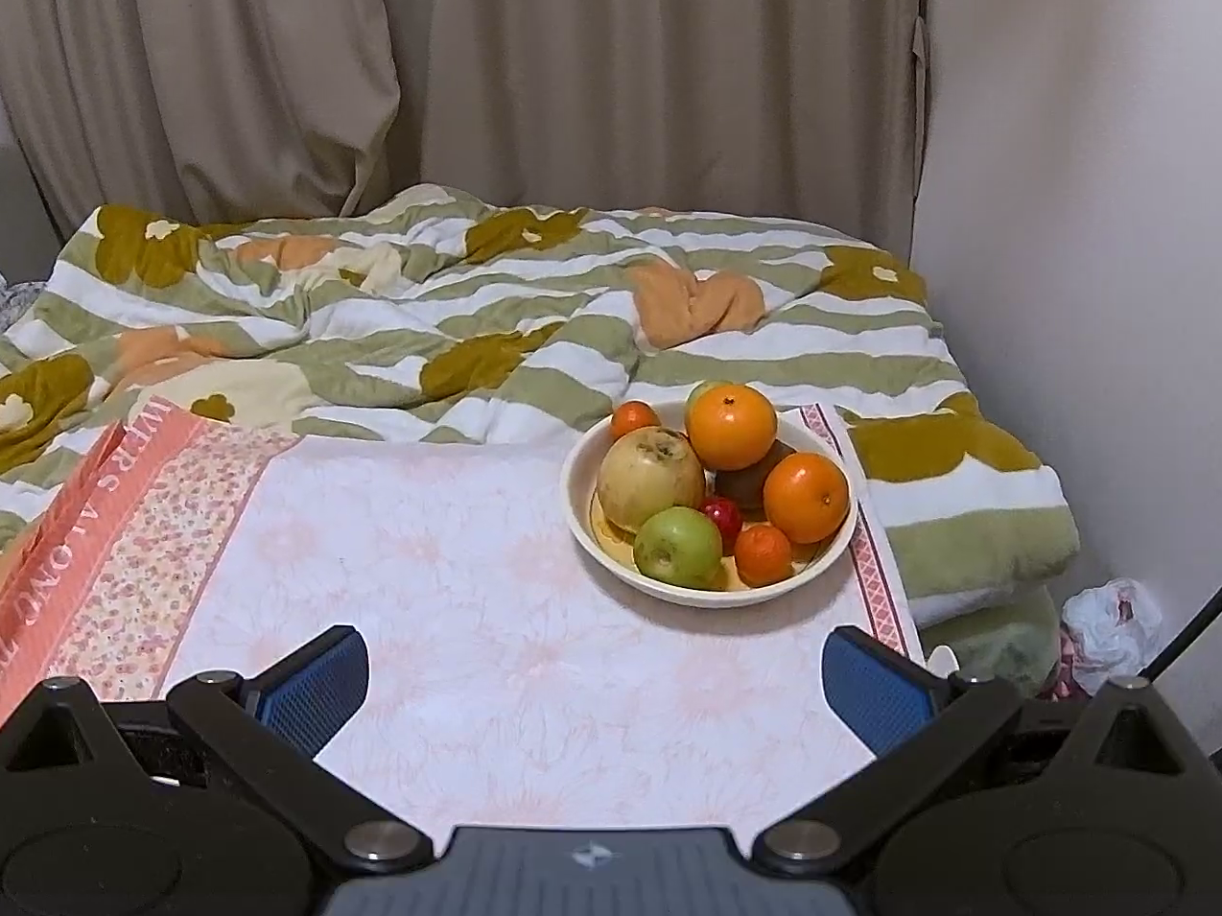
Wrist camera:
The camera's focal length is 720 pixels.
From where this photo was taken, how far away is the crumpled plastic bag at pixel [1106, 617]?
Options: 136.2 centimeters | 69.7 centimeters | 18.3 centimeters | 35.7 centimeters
69.7 centimeters
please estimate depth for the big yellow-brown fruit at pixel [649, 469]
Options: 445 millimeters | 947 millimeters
445 millimeters
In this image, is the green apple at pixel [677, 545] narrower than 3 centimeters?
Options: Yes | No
No
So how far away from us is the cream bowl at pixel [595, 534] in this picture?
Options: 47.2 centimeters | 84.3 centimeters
47.2 centimeters
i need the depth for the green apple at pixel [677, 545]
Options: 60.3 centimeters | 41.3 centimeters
41.3 centimeters
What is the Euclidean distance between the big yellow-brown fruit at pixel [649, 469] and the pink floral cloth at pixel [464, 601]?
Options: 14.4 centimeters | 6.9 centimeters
14.4 centimeters
